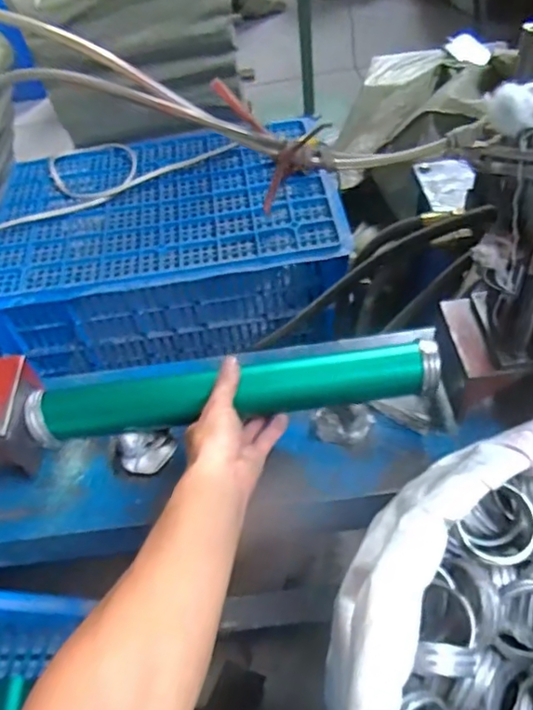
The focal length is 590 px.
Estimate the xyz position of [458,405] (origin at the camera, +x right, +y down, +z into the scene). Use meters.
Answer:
(0.181, 0.048, 0.552)

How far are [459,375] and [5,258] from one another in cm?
79.7

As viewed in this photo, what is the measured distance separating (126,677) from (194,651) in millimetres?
51

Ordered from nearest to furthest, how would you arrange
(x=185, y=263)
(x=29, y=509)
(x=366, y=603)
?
(x=366, y=603), (x=29, y=509), (x=185, y=263)

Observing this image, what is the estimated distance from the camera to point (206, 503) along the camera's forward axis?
44.5cm

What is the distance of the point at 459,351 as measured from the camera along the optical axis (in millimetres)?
529

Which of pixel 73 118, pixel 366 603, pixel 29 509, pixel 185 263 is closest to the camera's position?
pixel 366 603

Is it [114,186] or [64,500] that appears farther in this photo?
[114,186]

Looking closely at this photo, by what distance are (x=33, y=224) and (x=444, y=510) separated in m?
0.927

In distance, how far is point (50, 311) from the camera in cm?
97.0

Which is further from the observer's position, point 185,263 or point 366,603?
point 185,263

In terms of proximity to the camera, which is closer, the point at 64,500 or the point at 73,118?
the point at 64,500

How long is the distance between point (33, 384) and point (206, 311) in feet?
1.480

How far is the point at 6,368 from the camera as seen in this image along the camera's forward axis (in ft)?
1.840

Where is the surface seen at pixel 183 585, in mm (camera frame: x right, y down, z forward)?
(-55, 153, 390)

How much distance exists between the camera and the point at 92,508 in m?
0.565

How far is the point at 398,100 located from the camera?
1357mm

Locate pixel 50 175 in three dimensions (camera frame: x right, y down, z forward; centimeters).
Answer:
(-41.3, -34.4, 115.2)

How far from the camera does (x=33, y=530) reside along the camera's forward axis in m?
0.560

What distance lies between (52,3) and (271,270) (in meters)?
0.529

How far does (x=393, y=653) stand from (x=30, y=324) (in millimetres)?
823

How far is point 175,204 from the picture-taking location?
1065 millimetres

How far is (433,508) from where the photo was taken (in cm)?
38.6
